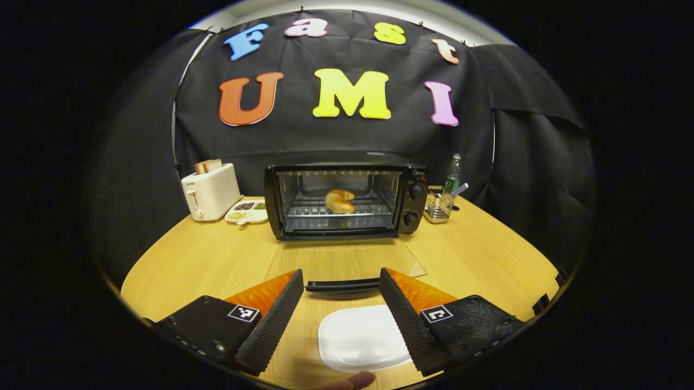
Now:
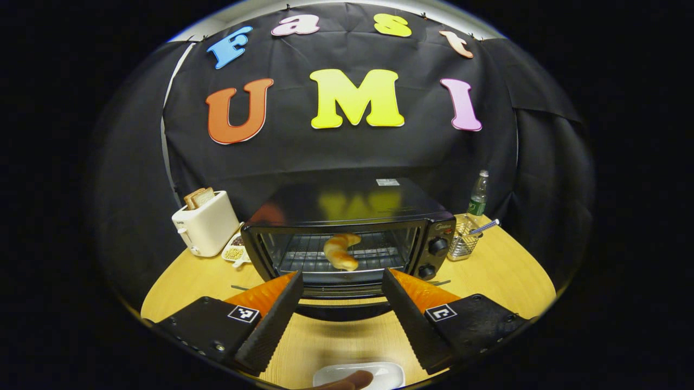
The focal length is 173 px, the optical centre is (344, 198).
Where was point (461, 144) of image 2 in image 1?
[440, 136]
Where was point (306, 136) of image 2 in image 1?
[307, 122]
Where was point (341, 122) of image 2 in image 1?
[338, 112]
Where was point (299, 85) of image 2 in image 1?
[305, 80]
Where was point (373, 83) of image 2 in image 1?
[367, 82]
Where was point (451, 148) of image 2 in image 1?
[431, 139]
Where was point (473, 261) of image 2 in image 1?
[452, 226]
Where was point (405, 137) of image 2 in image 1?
[391, 128]
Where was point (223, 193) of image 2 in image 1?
[230, 164]
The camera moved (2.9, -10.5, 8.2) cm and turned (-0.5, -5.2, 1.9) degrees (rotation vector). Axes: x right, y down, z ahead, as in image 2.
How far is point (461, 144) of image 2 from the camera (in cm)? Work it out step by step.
Match in image 1: (440, 136)
Lens distortion: too large to triangulate
Depth by eye: about 56.1 cm
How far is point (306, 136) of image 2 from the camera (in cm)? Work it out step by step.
Match in image 1: (307, 122)
Lens distortion: too large to triangulate
Depth by eye: about 55.3 cm
